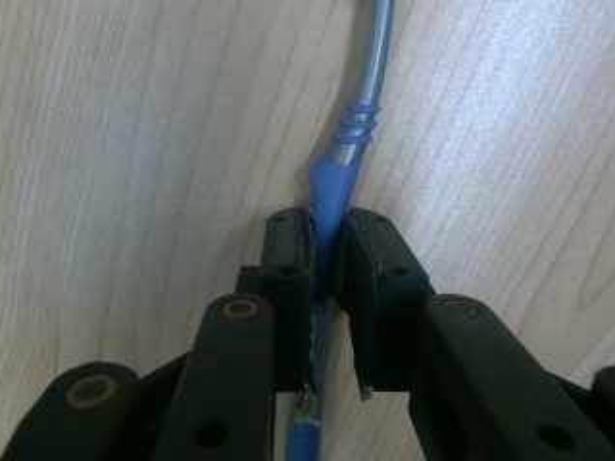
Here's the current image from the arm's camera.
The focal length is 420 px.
1. In this photo, does the surface at <579, 47> lie less than 2 inches from the point the shot was taken from?
no
2. Give me the depth of the surface at <254, 148>. Use inches. No need to be exact. Reply in plain English.
The surface at <254, 148> has a depth from the camera of 4 inches.
3. Report the depth value at the surface at <156, 148>. Use inches. No need to be exact. Reply in plain English.
The surface at <156, 148> is at a depth of 4 inches.
4. So how far away from us is the surface at <579, 225> in this picture (inches)? No need to be exact. Reply in plain English.
The surface at <579, 225> lies at roughly 4 inches from the camera.
